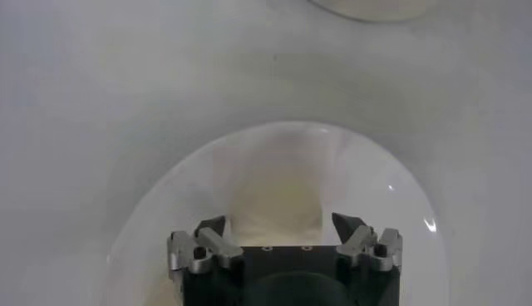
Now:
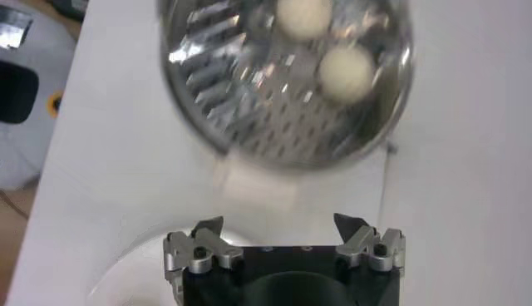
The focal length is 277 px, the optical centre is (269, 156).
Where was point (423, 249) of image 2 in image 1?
out of view
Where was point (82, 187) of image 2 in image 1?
[79, 64]
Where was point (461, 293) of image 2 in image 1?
out of view
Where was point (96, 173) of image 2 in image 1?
[99, 37]
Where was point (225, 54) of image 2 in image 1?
out of view
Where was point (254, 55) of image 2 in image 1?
out of view
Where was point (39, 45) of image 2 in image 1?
out of view
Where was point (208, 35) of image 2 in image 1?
out of view
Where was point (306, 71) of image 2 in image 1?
out of view
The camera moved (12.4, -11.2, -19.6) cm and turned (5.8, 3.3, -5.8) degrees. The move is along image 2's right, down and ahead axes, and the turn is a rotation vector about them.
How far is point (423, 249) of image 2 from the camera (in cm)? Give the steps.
Same point in image 1: out of view, so can't triangulate
Depth by eye ≈ 58.7 cm
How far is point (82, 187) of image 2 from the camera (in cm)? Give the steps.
Same point in image 1: (79, 64)
Lens distortion: small
With the camera's turn undone = (79, 64) rotated by (-5.8, -3.3, 5.8) degrees = (70, 72)
Shift in y = 72 - 187 = -115 px
Pixels from centre = 72 - 156 = -84 px
Depth = (focal length * move down - pixels from centre * move ahead) / shift = (277 * (-11.2) - (-84) * (-19.6)) / (-115) = (-3102.4 - 1646.4) / (-115) = -4748.8 / (-115) = 41.3 cm
